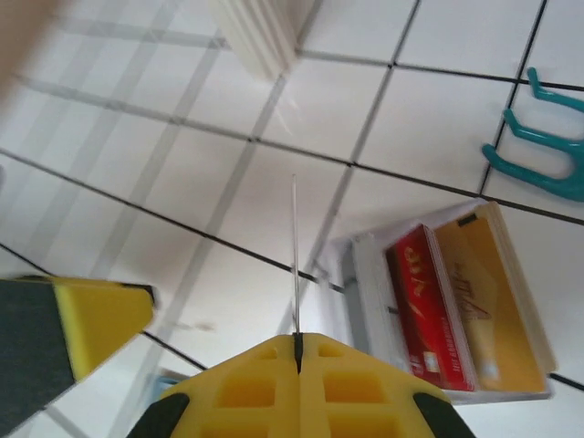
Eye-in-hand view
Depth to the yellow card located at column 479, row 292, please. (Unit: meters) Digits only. 0.183
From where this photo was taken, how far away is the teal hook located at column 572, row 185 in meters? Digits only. 0.236
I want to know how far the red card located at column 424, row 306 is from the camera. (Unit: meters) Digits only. 0.205
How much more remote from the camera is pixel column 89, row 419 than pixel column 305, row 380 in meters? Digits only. 0.240
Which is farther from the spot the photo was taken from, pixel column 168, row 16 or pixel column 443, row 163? pixel column 168, row 16
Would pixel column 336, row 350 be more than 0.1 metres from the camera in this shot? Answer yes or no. No.
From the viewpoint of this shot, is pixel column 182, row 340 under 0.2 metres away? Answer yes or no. No.
